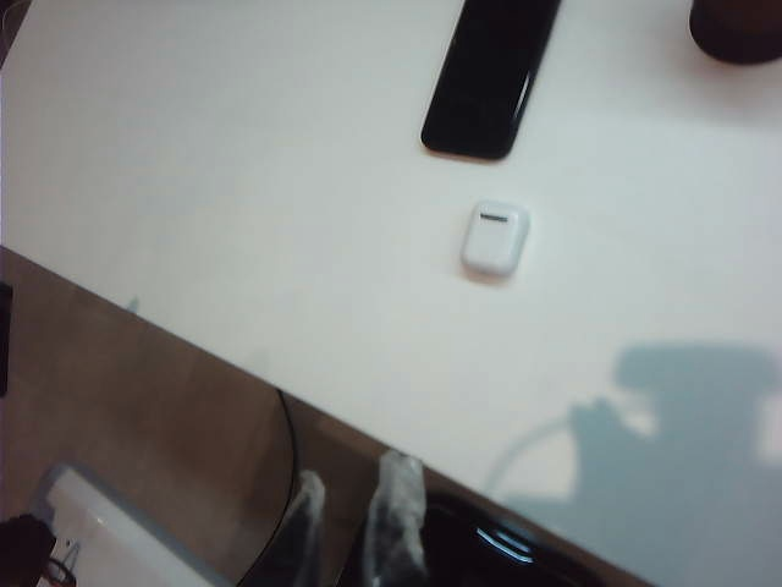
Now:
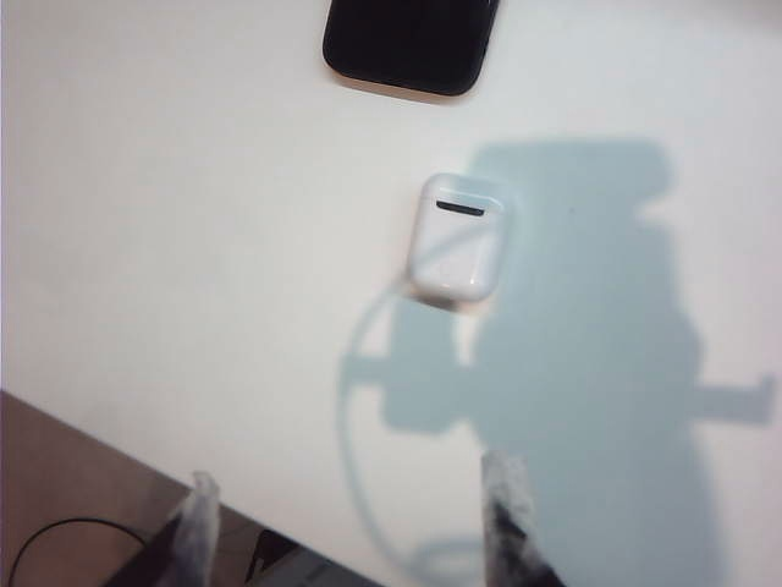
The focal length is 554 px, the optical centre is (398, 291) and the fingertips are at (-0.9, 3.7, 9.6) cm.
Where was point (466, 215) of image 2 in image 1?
[497, 222]
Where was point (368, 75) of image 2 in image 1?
[446, 148]
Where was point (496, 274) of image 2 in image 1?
[515, 259]
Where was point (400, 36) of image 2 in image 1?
[466, 127]
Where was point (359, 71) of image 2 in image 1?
[441, 146]
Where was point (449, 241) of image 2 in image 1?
[486, 236]
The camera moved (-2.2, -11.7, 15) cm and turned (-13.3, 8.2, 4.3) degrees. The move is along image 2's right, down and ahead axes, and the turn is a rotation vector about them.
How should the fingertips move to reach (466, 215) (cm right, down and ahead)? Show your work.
Match in image 1: (497, 222)
Lens distortion: small
With the camera's turn undone = (497, 222) rotated by (13.3, -8.2, -4.3) degrees = (409, 82)
Disparity in y = 82 - 215 = -133 px
Pixels from centre = 82 - 291 = -209 px
Depth = (focal length · move down - pixels from centre · move ahead) / disparity = (554 · (-11.7) - (-209) · 15) / (-133) = (-6481.8 - (-3135)) / (-133) = -3346.8 / (-133) = 25.2 cm
Right of the camera = (x - centre x) · depth / focal length = (466 - 398) · 25.2 / 554 = 3.1 cm
Down from the camera = (y - centre y) · depth / focal length = (215 - 291) · 25.2 / 554 = -3.5 cm
From the fingertips = (right, down, depth) - fingertips = (3.1, -3.5, 25.2) - (-0.9, 3.7, 9.6) = (4.0, -7.2, 15.6) cm
Would closing now pinch that exact spot? no
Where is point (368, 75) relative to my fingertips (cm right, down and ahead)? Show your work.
Match in image 1: (446, 148)
Lens distortion: small
With the camera's turn undone = (446, 148) rotated by (13.3, -8.2, -4.3) degrees = (350, -1)
Disparity in y = -1 - 75 = -76 px
Pixels from centre = -1 - 291 = -292 px
Depth = (focal length · move down - pixels from centre · move ahead) / disparity = (554 · (-11.7) - (-292) · 15) / (-76) = (-6481.8 - (-4380)) / (-76) = -2101.8 / (-76) = 27.7 cm
Right of the camera = (x - centre x) · depth / focal length = (368 - 398) · 27.7 / 554 = -1.5 cm
Down from the camera = (y - centre y) · depth / focal length = (75 - 291) · 27.7 / 554 = -10.8 cm
From the fingertips = (right, down, depth) - fingertips = (-1.5, -10.8, 27.7) - (-0.9, 3.7, 9.6) = (-0.6, -14.5, 18.1) cm
Would closing now pinch that exact spot? no
